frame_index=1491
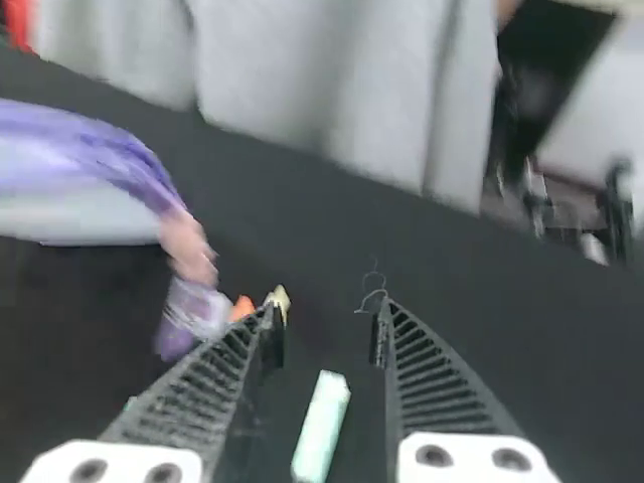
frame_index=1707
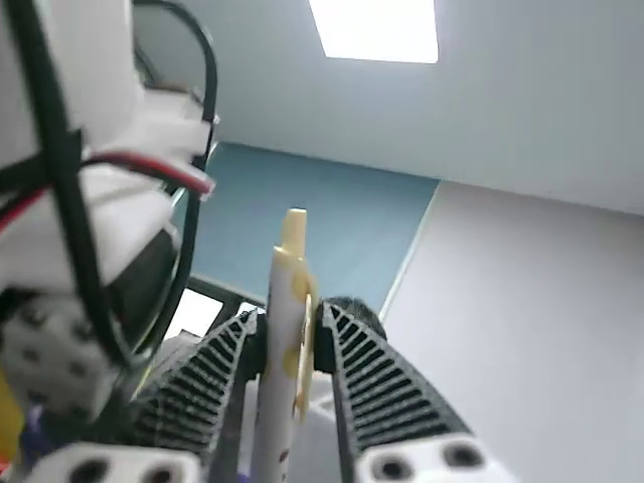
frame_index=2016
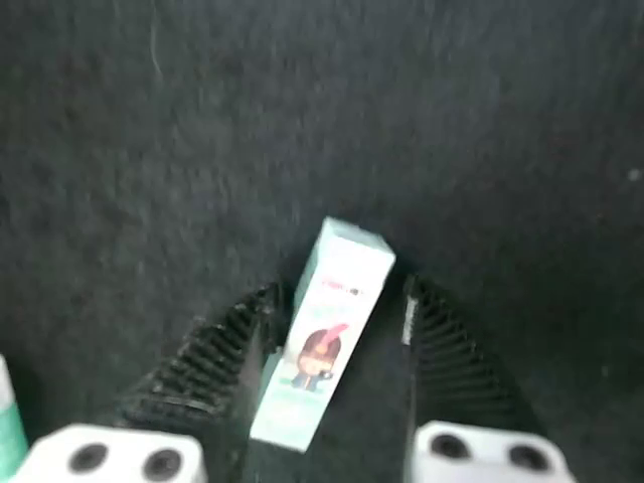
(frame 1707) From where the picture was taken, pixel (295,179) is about 314.4 cm away.
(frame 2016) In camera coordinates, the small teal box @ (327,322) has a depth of 11.4 cm.
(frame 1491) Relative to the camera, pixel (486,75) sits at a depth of 54.5 cm.
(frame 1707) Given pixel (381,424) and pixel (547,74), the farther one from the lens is pixel (547,74).
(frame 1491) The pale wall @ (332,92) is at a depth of 53.2 cm.
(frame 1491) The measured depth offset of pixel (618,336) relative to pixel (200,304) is 8.5 cm.
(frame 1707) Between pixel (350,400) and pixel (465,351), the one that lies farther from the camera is pixel (465,351).
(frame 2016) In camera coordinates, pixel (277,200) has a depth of 11.4 cm.
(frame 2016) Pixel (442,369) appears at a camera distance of 9.8 cm.
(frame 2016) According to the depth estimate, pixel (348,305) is 11.4 cm from the camera.
